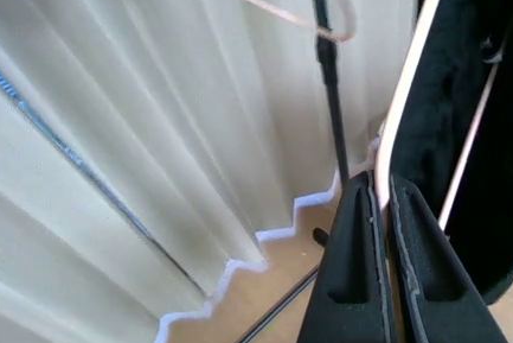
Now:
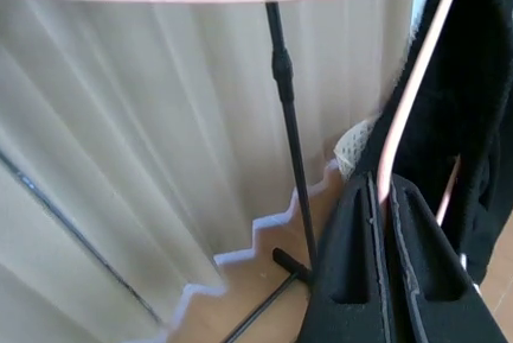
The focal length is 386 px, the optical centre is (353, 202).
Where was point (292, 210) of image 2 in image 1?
[333, 190]
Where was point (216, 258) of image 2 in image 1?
[257, 235]
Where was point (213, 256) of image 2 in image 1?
[255, 233]
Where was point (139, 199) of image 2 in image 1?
[184, 179]
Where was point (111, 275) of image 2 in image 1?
[159, 251]
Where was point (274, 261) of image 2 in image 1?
[314, 240]
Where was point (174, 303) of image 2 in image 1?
[218, 277]
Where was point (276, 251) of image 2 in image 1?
[317, 230]
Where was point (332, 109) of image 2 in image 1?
[378, 87]
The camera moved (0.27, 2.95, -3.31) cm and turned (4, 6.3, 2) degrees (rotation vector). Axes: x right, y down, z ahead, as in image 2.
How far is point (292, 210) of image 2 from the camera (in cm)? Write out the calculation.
Match in image 1: (333, 190)
Lens distortion: small
With the camera's turn undone = (333, 190) rotated by (-4, -6.3, -2) degrees = (290, 218)
Disparity in y = 218 − 210 = 8 px, too small to triangulate
Depth ≈ 144.9 cm
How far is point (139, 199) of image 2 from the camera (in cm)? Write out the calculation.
Match in image 1: (184, 179)
Lens distortion: small
With the camera's turn undone = (184, 179) rotated by (-4, -6.3, -2) degrees = (131, 212)
Disparity in y = 212 − 199 = 13 px
Pixels from centre = 212 − 202 = 10 px
Depth = (focal length × move down − pixels from centre × move ahead) / disparity = (386 × 2.95 − 10 × (-3.31)) / 13 = (1138.7 − (-33.1)) / 13 = 1171.8 / 13 = 90.1 cm
